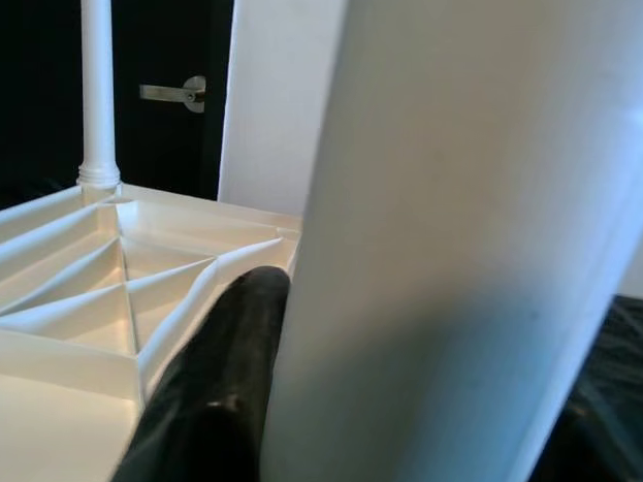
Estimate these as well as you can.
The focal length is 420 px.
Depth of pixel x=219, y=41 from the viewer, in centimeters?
64.6
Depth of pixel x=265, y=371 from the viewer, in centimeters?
6.4
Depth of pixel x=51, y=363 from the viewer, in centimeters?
25.3
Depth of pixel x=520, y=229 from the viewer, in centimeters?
5.5
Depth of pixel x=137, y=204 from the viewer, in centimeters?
51.6
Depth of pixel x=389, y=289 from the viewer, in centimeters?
6.1
